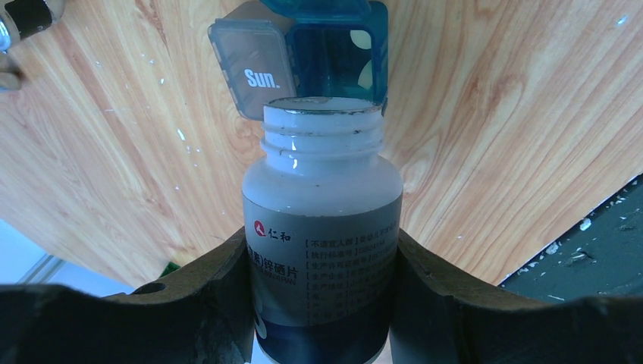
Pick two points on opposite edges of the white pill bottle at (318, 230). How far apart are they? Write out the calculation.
Physical size ≈ 4.5 cm
Opposite edges: (246, 230), (397, 230)
Size in the image = 397 - 246 = 151 px
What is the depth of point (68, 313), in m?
0.04
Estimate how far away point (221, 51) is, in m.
0.10
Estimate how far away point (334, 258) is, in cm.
8.9
